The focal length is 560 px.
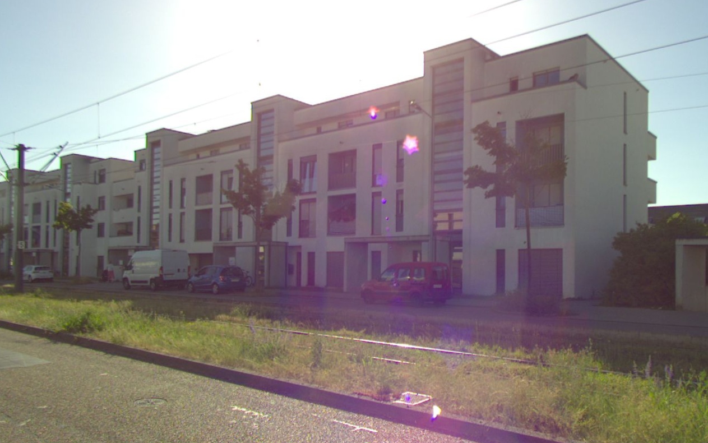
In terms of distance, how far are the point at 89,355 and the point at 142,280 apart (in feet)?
92.4

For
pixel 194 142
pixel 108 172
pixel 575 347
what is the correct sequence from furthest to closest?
pixel 108 172
pixel 194 142
pixel 575 347

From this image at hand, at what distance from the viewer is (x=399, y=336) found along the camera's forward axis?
12.1m

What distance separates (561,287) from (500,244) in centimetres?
371

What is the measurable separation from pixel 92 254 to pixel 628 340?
60.6 m

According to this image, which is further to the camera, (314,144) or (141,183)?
(141,183)

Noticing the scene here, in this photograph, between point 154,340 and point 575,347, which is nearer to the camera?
point 154,340

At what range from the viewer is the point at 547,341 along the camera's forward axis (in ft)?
35.9

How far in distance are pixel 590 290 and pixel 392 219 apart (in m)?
11.5

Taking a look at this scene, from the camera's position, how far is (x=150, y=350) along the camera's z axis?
863 centimetres

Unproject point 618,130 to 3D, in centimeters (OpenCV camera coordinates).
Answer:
(1448, -483, 3006)

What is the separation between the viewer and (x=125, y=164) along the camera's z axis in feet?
203

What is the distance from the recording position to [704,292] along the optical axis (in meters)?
21.2

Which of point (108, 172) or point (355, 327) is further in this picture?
point (108, 172)

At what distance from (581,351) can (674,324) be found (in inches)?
316

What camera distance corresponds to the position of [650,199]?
113 ft

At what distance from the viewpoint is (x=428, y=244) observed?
99.8 ft

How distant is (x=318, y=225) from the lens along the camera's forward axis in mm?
36508

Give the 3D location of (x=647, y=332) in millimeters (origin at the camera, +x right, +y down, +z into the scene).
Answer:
(7101, 2598, 13040)

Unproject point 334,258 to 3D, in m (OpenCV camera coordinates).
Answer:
(-1.18, 2.27, 35.43)

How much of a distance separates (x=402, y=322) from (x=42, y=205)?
64458mm

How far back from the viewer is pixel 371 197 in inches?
1323

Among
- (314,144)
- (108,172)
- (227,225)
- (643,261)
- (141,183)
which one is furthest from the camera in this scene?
(108,172)
